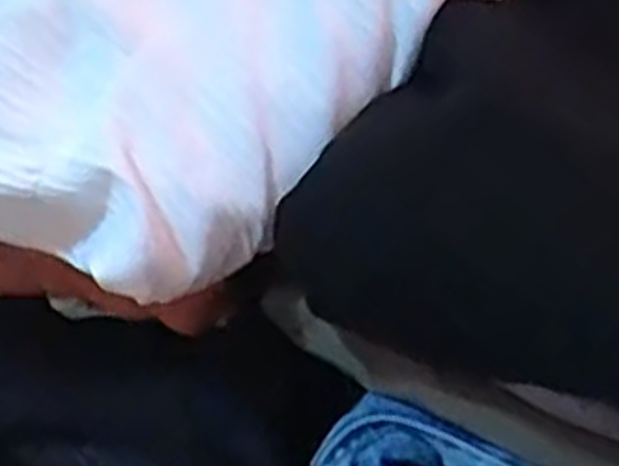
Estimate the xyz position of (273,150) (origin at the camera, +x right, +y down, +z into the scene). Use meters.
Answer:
(-0.013, -0.030, 0.416)

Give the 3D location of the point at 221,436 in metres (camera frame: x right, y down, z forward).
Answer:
(-0.039, 0.090, 0.504)

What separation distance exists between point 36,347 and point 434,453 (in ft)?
0.652

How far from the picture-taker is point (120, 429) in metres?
0.529

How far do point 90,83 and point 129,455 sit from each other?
20.0 centimetres

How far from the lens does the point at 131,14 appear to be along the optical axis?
423mm

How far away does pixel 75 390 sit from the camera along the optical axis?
0.525 metres

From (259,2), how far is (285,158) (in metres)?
0.064

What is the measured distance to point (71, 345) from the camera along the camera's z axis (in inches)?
20.18

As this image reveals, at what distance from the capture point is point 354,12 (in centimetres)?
43.3

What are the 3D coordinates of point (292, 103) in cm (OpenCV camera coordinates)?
(-0.6, -4.8, 42.1)

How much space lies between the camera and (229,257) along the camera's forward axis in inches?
16.44

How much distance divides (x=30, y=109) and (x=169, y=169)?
0.060 m

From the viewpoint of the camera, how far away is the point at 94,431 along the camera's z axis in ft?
1.762

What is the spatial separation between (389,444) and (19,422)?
215 mm

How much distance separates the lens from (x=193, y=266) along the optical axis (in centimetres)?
40.8

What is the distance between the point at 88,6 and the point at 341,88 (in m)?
0.103

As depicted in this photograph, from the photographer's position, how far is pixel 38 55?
420 mm
